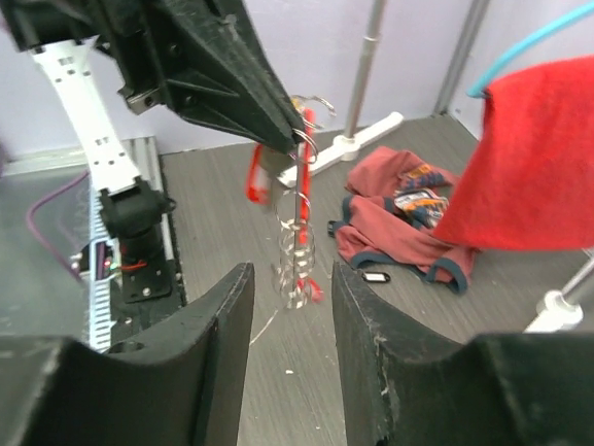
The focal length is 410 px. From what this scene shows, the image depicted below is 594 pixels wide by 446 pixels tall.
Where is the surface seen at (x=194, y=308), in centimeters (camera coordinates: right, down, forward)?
(-2.5, 2.1, 9.9)

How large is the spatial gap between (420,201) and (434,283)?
14.4 centimetres

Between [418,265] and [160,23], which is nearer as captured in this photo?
[160,23]

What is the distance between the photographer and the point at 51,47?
1.579 feet

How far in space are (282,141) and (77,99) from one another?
41.8 cm

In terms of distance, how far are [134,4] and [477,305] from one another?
62.4 cm

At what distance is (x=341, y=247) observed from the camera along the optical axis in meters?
0.677

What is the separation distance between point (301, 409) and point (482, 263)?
0.400 meters

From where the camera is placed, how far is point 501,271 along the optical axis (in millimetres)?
686

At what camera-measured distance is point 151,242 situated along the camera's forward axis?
2.050ft

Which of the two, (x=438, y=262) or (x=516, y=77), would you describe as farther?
(x=438, y=262)

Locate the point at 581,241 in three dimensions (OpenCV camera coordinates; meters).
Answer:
(0.395, 0.026, 0.555)

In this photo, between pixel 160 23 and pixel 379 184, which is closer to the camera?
pixel 160 23

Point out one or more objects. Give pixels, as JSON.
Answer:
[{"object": "keyring", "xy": [304, 144]}, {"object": "black fob", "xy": [372, 276]}]

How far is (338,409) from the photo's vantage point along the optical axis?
520mm

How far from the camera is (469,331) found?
60.7cm

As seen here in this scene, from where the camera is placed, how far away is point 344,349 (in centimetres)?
11.3

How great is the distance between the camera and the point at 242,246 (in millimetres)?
689
